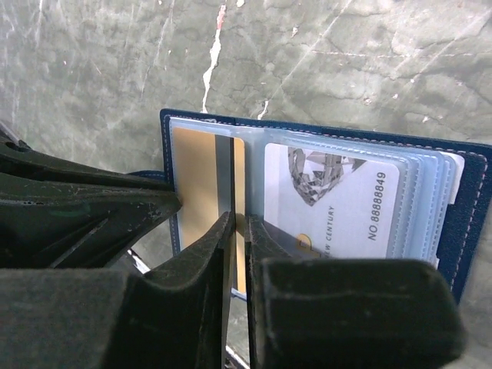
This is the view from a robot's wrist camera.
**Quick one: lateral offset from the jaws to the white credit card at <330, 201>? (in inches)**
1.4 to the right

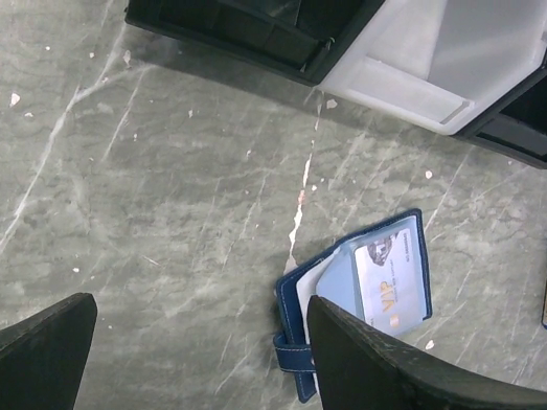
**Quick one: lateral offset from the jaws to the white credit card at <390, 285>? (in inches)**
5.4 to the right

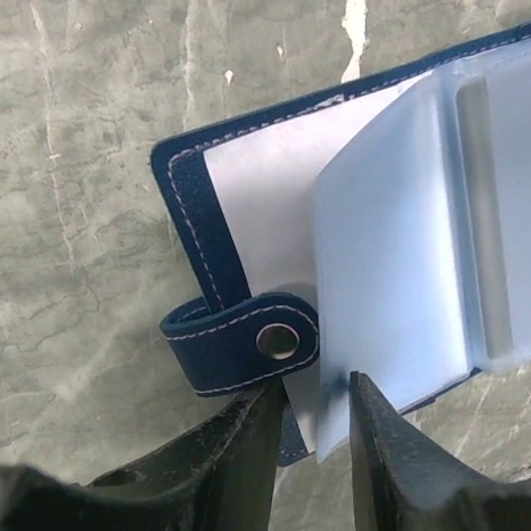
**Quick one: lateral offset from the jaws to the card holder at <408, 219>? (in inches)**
0.7 to the right

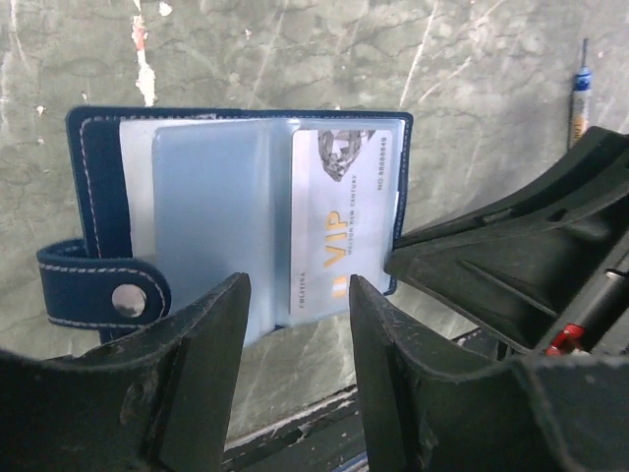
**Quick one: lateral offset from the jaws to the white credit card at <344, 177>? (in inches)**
0.5 to the right

